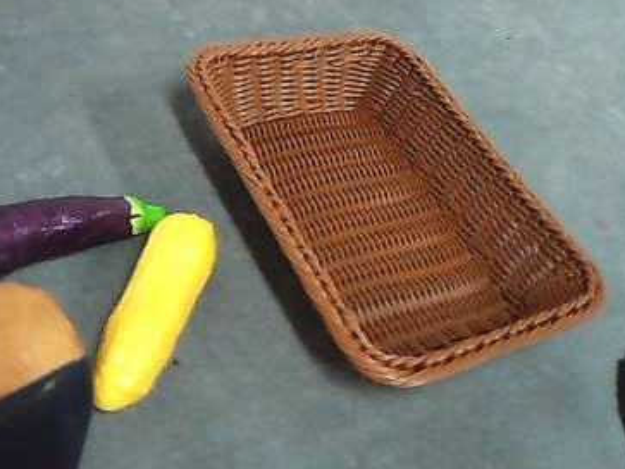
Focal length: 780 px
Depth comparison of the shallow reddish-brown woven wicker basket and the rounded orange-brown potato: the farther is the shallow reddish-brown woven wicker basket.
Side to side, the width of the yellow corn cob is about 1.6 in.
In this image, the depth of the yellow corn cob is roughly 16.9 in.
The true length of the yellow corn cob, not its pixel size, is 5.0 in.
